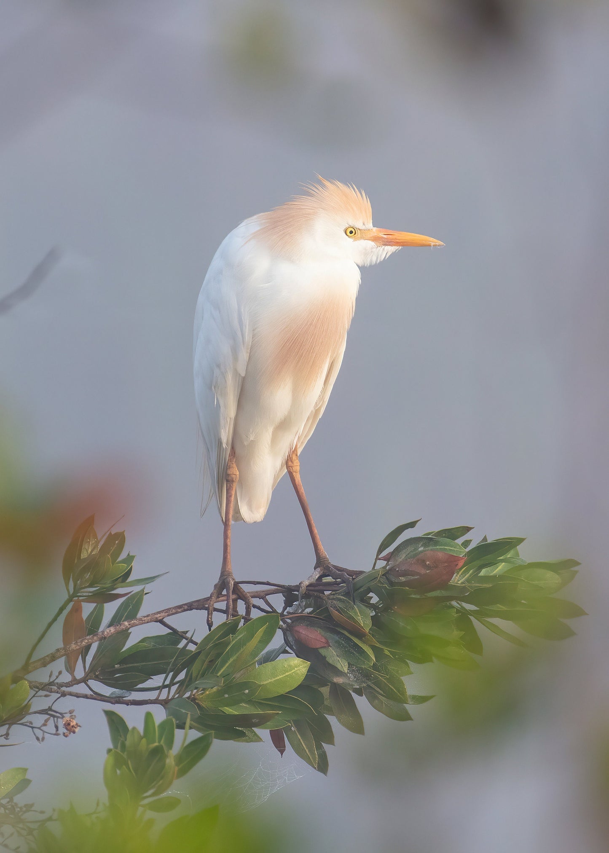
Is the cattle egret seen at 279,349 farther from the camera than the green leaf seen at 120,638?
A) No B) Yes
B
Tell me how far into the scene the surface at 107,555 sits, measured from the camera.
A) 117.2cm B) 59.9cm
B
Camera-to-surface at 301,232 range?
A) 90.3cm B) 62.3cm C) 130.9cm D) 189.8cm
A
How much distance separates the camera from the surface at 347,657?
A) 64.5cm B) 98.5cm
A
